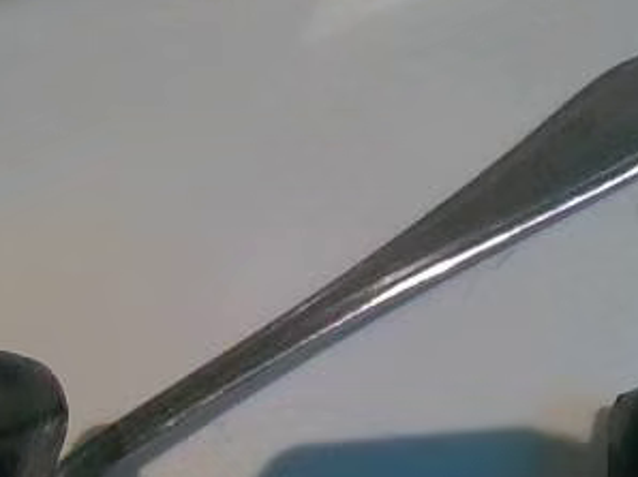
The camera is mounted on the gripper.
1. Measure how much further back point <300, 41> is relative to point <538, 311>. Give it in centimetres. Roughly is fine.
roughly 6 cm
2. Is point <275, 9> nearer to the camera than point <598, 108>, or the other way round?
point <598, 108>
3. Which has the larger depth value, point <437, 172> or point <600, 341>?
point <437, 172>
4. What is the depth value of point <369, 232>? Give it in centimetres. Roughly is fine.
roughly 14 cm
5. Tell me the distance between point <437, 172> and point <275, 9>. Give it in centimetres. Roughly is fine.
roughly 7 cm
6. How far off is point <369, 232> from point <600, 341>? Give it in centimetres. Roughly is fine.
roughly 4 cm
